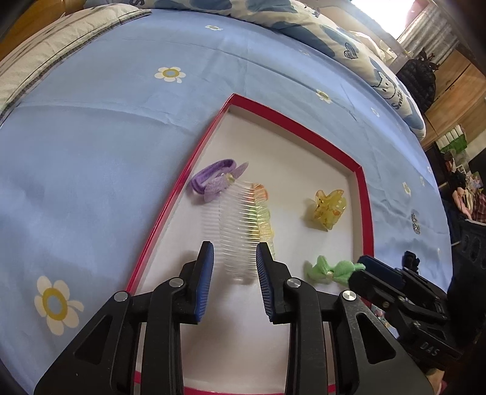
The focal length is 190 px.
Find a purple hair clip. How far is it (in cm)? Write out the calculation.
Pixel: (220, 174)
Edge pixels: (211, 164), (229, 185)
Size in pixels = sqrt((229 - 211)^2 + (185 - 164)^2) = 28 px
True size ≈ 2.3 cm
Distance from the camera = focal length * true size / size in pixels = 190 * 2.3 / 28 = 15.6 cm
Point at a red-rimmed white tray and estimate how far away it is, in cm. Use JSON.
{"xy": [235, 351], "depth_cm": 11.0}
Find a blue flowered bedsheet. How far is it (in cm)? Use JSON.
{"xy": [97, 147], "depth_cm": 14.3}
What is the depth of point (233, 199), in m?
0.16
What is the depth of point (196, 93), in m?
0.21
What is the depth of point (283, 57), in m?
0.37
